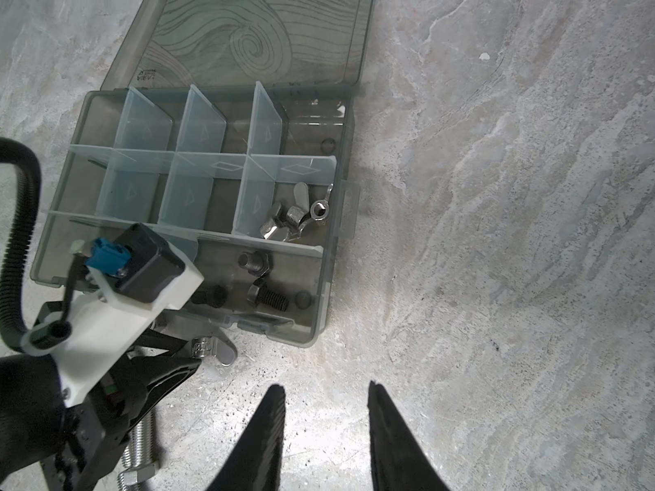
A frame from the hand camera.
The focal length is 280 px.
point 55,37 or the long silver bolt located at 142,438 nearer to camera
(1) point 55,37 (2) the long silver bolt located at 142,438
2
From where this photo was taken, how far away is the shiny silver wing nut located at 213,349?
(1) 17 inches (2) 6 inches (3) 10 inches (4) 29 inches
3
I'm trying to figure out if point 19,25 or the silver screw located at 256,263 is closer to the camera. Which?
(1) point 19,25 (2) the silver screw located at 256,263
2
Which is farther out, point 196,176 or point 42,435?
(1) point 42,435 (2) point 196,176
2
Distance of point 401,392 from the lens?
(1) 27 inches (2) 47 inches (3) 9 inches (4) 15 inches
3
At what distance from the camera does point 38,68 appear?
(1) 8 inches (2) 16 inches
2
